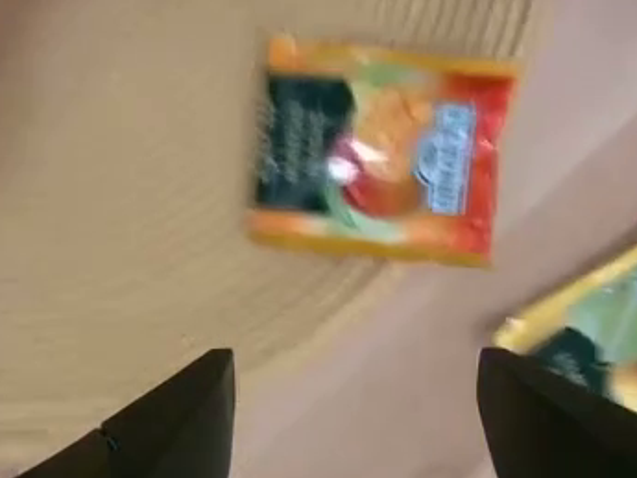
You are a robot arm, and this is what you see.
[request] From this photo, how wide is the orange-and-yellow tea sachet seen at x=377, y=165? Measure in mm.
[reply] Around 73 millimetres across.
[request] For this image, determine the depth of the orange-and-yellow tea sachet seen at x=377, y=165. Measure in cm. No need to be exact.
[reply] Around 19 centimetres.
